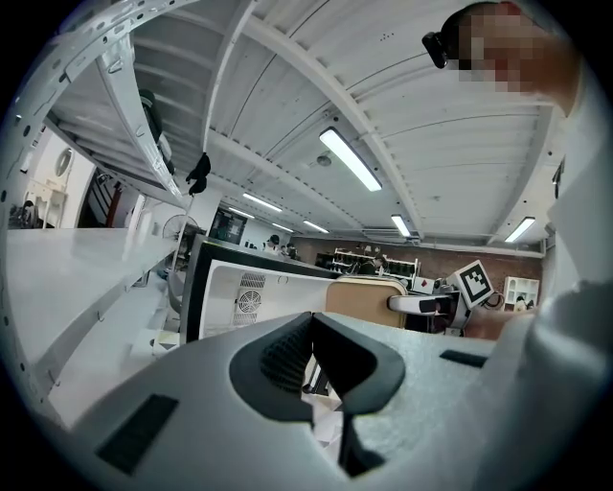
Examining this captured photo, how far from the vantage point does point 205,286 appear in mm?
201

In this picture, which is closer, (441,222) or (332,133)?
(332,133)

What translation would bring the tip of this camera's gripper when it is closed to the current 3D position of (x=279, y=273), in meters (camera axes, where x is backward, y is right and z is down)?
(-0.192, -0.070, 0.013)

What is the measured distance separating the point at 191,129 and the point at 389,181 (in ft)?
8.85

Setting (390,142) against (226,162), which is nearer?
(390,142)

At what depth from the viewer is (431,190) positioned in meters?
1.96

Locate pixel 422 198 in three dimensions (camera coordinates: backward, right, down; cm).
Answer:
(-228.4, 220.1, -84.4)

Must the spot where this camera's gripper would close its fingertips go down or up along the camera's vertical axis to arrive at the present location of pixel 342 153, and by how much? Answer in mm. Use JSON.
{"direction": "up", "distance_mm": 1093}

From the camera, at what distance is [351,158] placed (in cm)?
153.4

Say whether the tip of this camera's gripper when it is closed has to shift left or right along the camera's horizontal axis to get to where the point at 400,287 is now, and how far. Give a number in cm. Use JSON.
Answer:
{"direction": "right", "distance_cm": 15.8}

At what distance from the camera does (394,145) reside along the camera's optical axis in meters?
1.48

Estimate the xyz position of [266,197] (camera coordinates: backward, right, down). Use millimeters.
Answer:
(-4268, -1275, -1422)

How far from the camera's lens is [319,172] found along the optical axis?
260.0cm

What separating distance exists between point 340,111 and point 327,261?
410.0 centimetres

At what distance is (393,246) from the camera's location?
4.33 meters

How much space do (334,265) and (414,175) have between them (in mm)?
3413

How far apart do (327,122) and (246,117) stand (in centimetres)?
115.3

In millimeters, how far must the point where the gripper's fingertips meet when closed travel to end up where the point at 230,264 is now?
186

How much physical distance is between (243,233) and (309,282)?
433.7 cm

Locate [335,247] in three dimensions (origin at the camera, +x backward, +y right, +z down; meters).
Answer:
(-4.991, 0.969, 0.171)

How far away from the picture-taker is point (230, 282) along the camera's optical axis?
1.373 feet

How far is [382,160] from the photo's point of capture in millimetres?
1582

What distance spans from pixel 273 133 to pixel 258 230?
10.364 feet

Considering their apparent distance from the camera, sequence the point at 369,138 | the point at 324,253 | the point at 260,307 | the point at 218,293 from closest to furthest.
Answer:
the point at 218,293 < the point at 260,307 < the point at 369,138 < the point at 324,253

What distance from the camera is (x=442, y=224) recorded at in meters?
2.83

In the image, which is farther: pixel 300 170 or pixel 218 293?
pixel 300 170

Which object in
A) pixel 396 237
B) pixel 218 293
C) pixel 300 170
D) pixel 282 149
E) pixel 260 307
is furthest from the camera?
pixel 396 237
